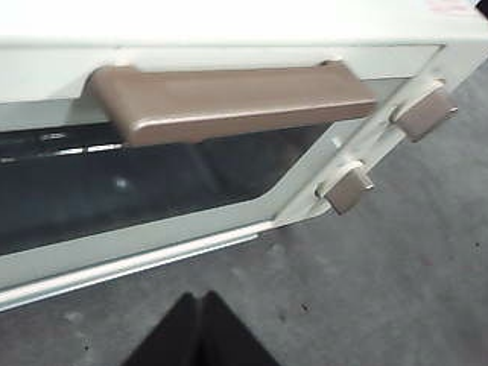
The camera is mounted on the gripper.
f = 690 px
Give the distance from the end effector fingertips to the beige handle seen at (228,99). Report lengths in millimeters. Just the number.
126
